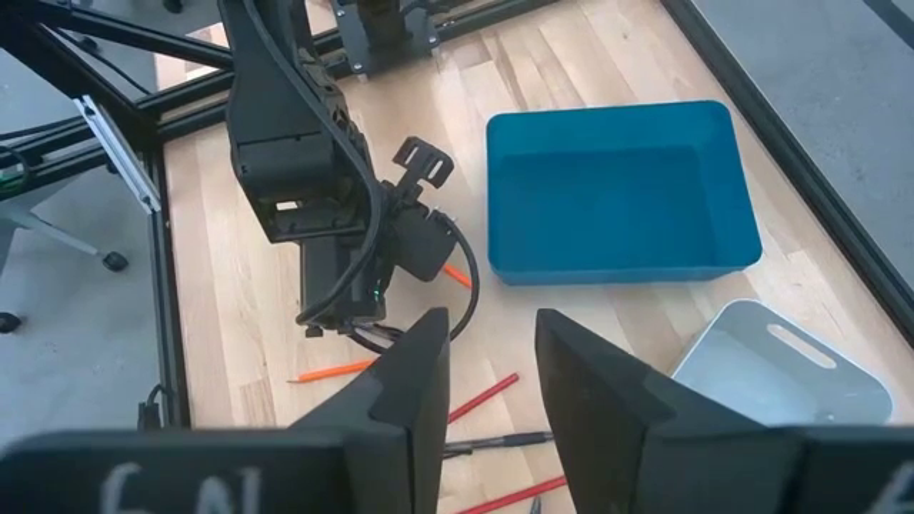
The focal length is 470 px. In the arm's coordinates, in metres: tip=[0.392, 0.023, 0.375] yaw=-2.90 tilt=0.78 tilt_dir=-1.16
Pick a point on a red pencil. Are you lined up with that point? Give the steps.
Red pencil: pixel (511, 379)
Going straight down, the gripper lands at: (531, 429)
Error right in the image ≈ -0.017 m
Error up in the image ≈ 0.049 m
Image right, in the arm's axes = (cos(yaw), sin(yaw)) = (cos(-2.90), sin(-2.90)) = (-0.971, -0.239)
Image up, in the arm's axes = (-sin(yaw), cos(yaw)) = (0.239, -0.971)
Move = error right · image right + error up · image up = -0.017 · (-0.971, -0.239) + 0.049 · (0.239, -0.971) = (0.028, -0.044) m
New position = tip + move = (0.392, 0.023) + (0.028, -0.044) = (0.420, -0.021) m
Length of the move = √(0.028² + (-0.044)²) = 0.052 m
Lined up (within 0.02 m)? 0.052 ≥ 0.02, so no
